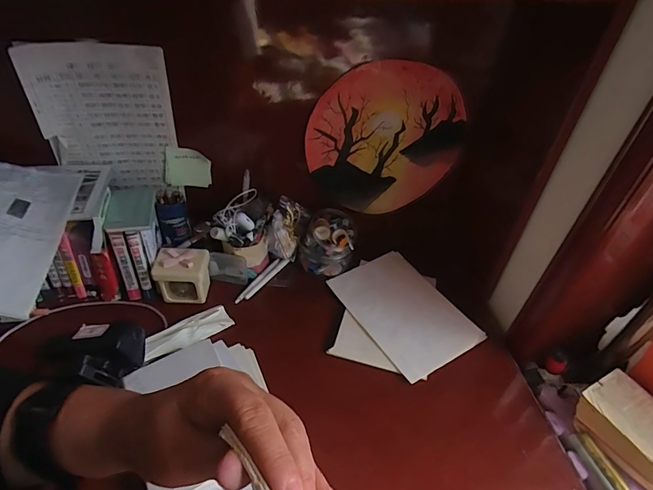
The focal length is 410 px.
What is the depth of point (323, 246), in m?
0.817
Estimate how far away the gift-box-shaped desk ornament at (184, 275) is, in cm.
78.9
